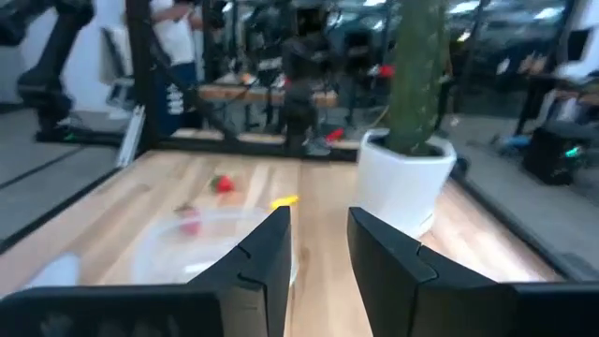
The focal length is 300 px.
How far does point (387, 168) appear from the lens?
0.424m

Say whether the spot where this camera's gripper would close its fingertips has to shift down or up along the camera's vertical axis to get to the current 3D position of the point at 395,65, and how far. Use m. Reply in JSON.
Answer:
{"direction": "up", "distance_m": 0.159}

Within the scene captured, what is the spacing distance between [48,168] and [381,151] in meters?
2.934

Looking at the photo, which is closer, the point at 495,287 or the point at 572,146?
the point at 495,287

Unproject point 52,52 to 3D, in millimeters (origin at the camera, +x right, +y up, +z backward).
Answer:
(-572, 270, -707)

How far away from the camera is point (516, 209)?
2.458 metres

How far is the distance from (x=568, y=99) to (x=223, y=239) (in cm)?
433.1

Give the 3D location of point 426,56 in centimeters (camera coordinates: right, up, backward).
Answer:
(16.3, 14.1, -38.4)

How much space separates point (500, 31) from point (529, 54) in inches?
18.77

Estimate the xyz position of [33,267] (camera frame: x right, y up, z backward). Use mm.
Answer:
(-319, -120, -365)

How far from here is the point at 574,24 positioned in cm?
349.0

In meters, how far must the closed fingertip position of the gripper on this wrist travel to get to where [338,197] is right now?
0.482

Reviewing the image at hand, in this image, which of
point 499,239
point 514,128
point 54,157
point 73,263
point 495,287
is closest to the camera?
point 495,287

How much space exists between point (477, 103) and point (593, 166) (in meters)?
1.676

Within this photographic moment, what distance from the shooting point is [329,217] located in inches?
20.26

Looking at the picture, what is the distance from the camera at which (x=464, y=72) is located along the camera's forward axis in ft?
14.486

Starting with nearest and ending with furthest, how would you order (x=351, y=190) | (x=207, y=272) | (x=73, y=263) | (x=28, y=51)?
(x=207, y=272), (x=73, y=263), (x=351, y=190), (x=28, y=51)

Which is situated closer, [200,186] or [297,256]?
[297,256]

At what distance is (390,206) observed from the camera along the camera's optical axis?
44.4cm

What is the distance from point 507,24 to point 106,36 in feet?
15.393

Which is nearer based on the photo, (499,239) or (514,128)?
(499,239)

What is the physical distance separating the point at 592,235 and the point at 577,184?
1.037 meters

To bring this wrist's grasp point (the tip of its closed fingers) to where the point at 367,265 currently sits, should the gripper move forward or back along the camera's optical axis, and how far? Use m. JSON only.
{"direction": "back", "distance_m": 0.021}

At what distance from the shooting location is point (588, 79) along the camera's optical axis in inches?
129.14

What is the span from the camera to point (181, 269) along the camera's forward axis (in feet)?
1.221

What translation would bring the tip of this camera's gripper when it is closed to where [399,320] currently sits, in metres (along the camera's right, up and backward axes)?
(0.013, -0.016, 0.040)

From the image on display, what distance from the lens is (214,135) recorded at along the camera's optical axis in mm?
834
